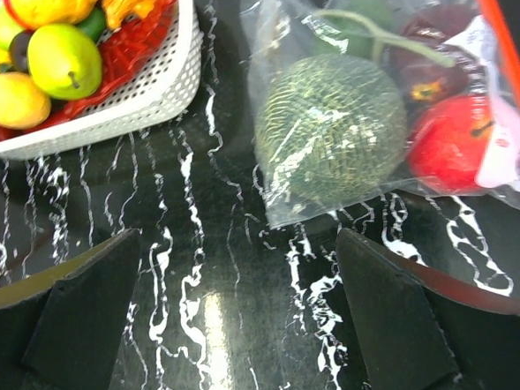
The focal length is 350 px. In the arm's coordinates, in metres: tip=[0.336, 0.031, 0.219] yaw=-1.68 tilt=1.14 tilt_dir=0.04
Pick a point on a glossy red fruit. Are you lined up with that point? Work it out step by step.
Glossy red fruit: at (426, 82)
Spot straight below the gripper: (304, 260)
Error right in the picture ≈ 0.112 m
Error up in the picture ≈ 0.130 m
Picture right, in the arm's axes = (cos(yaw), sin(yaw)) = (cos(-1.68), sin(-1.68)) = (-0.109, -0.994)
Picture up, in the arm's axes = (-sin(yaw), cos(yaw)) = (0.994, -0.109)
Move = error right × picture right + error up × picture up = 0.112 × (-0.109, -0.994) + 0.130 × (0.994, -0.109) = (0.117, -0.125) m
Goal = tip + move = (0.336, 0.031) + (0.117, -0.125) = (0.453, -0.094) m
Distance to move = √(0.117² + (-0.125)²) = 0.171 m
Lined up (within 0.02 m)? 0.171 ≥ 0.02, so no
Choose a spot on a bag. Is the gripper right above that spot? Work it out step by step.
Bag: at (380, 93)
Spot straight below the gripper: (304, 260)
Error right in the picture ≈ 0.074 m
Error up in the picture ≈ 0.108 m
Picture right, in the arm's axes = (cos(yaw), sin(yaw)) = (cos(-1.68), sin(-1.68)) = (-0.109, -0.994)
Picture up, in the arm's axes = (-sin(yaw), cos(yaw)) = (0.994, -0.109)
Move = error right × picture right + error up × picture up = 0.074 × (-0.109, -0.994) + 0.108 × (0.994, -0.109) = (0.099, -0.085) m
Goal = tip + move = (0.336, 0.031) + (0.099, -0.085) = (0.435, -0.054) m
Distance to move = √(0.099² + (-0.085)²) = 0.130 m
Lined up (within 0.02 m)? 0.130 ≥ 0.02, so no
